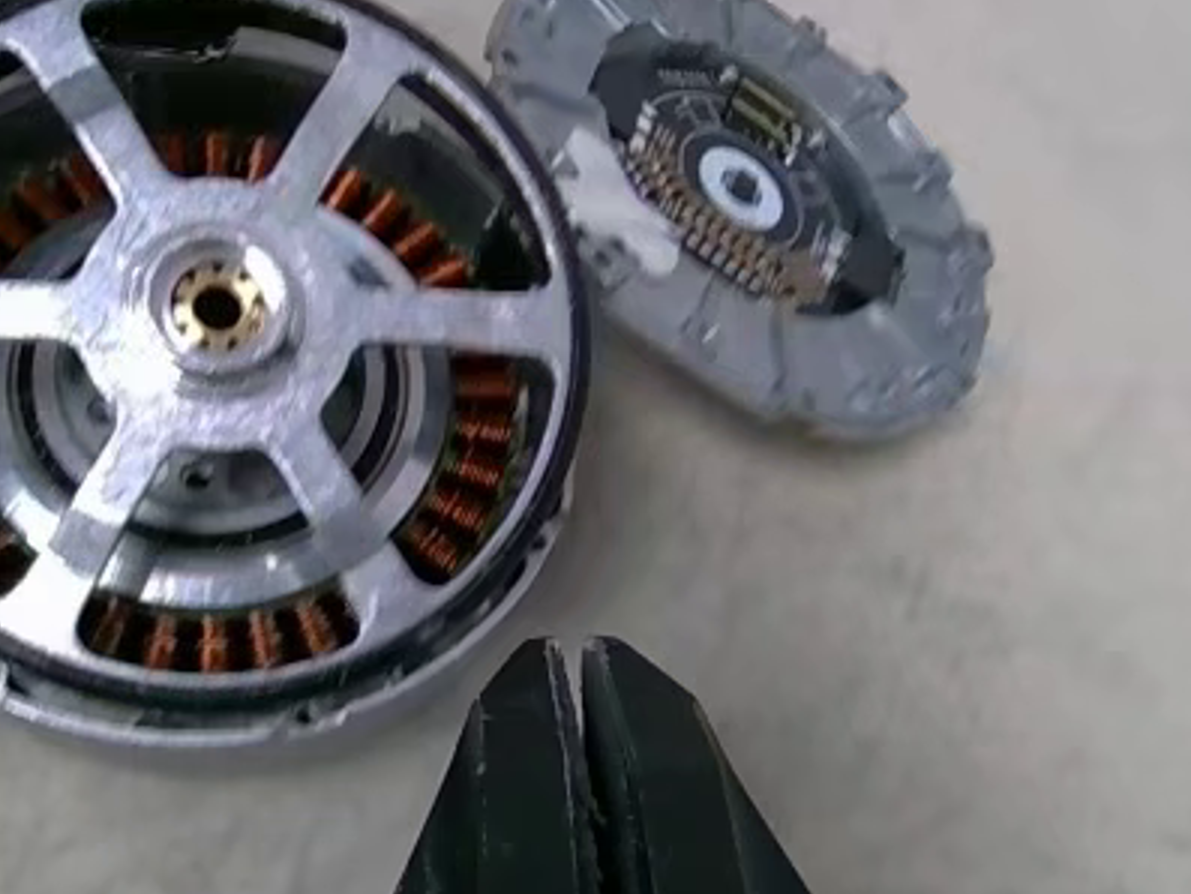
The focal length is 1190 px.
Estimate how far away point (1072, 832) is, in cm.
15.8
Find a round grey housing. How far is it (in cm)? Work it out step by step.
Pixel: (772, 229)
Edge pixels: (502, 9), (975, 368)
Size in the image = √((975 - 502)² + (368 - 9)²) = 594 px
Actual size ≈ 8.5 cm
Depth = focal length × actual size / size in the image = 1190 × 8.5 / 594 = 17.0 cm
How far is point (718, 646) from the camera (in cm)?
16.0
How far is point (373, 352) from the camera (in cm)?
13.1
